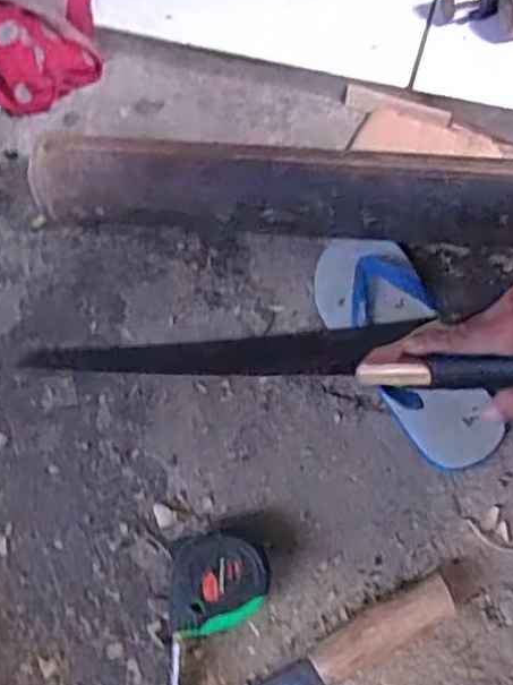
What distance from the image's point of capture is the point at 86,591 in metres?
0.606

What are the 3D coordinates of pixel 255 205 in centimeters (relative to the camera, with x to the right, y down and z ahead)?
(0.1, -12.2, 67.3)

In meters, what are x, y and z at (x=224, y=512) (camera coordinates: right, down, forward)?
(-0.027, 0.148, 0.625)

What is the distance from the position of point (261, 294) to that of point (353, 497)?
0.223m

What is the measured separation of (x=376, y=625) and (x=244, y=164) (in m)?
0.415

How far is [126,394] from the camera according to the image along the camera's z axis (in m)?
0.686

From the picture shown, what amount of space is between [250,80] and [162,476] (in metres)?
0.432

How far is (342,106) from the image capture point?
777 millimetres

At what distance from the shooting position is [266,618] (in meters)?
0.580

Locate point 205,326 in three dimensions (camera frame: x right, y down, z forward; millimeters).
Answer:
(-47, -13, 707)

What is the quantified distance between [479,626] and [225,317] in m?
0.364

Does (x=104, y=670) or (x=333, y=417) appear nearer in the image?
(x=104, y=670)

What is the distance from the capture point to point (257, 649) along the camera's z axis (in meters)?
0.570

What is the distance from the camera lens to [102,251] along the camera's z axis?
2.464ft

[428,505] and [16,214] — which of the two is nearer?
[428,505]

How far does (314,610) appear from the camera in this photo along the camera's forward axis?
57.7cm

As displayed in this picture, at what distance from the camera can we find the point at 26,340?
720mm

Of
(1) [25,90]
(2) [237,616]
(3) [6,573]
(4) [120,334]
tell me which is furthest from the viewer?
(1) [25,90]

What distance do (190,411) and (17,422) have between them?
15.7 centimetres

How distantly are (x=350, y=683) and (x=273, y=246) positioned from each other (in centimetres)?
41.8

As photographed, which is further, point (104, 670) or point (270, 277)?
point (270, 277)

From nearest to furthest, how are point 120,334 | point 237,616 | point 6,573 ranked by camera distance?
point 237,616 → point 6,573 → point 120,334

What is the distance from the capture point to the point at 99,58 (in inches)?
32.26
